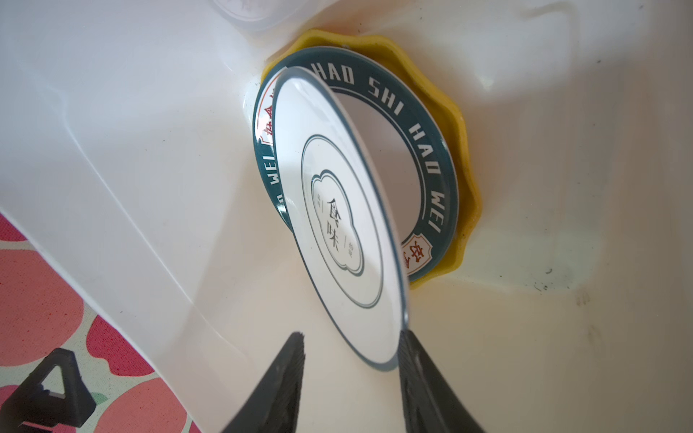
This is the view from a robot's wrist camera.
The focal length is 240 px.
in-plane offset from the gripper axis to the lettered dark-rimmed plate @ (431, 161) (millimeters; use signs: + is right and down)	[+44, -51]
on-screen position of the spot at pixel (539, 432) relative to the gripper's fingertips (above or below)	below
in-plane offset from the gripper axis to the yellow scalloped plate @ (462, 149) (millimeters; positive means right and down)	[+62, -56]
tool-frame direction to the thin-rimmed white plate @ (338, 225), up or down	up
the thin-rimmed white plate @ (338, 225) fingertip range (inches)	2.1
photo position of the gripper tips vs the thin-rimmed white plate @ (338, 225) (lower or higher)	lower
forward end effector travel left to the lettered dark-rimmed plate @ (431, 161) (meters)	0.067
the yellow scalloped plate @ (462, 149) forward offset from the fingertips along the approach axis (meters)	0.071
